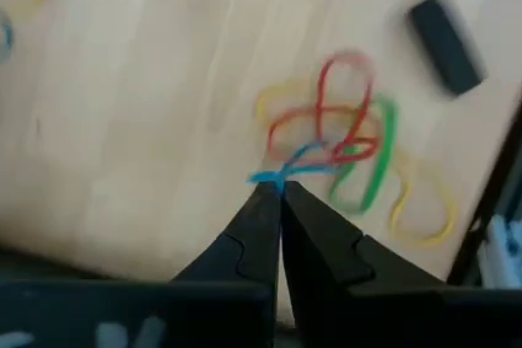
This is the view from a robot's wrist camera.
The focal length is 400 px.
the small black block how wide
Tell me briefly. Something like 2.1 cm.
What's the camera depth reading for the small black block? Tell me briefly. 22.2 cm from the camera.
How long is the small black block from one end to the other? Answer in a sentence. I'd put the small black block at 5.7 cm.
